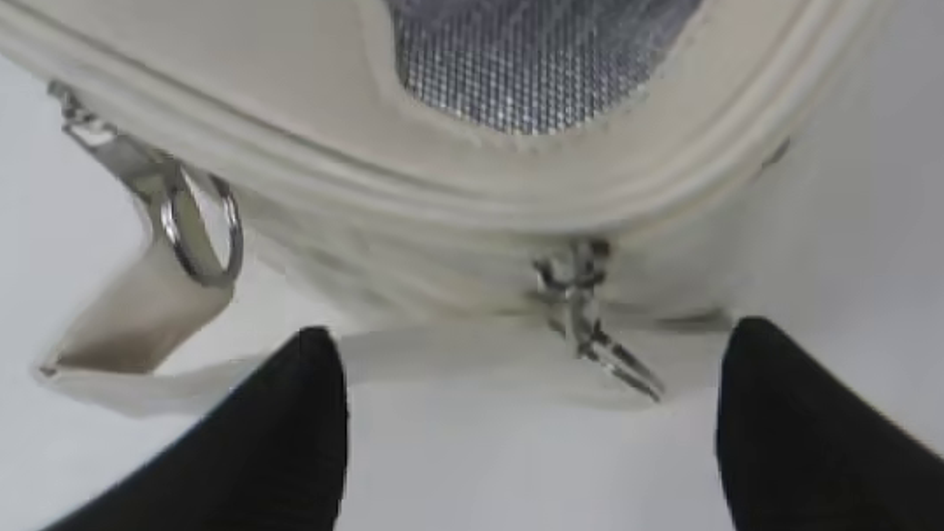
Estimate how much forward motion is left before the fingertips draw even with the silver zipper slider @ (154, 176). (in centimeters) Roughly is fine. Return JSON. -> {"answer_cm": 6}
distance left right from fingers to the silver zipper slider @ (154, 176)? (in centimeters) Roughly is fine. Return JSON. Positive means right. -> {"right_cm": -7}
